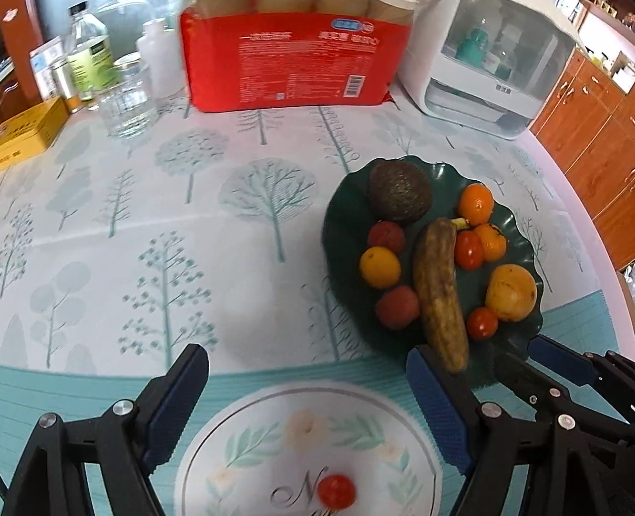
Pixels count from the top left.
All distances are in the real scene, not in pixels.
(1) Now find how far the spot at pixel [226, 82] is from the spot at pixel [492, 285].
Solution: 35.8 centimeters
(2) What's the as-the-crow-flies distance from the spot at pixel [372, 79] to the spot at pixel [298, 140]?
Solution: 14.5 centimeters
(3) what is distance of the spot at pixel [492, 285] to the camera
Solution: 22.5 centimeters
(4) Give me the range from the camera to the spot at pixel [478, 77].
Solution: 31.6 centimeters
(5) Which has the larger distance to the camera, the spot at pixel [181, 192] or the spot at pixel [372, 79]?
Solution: The spot at pixel [372, 79]
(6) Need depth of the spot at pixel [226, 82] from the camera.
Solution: 29.4 centimeters
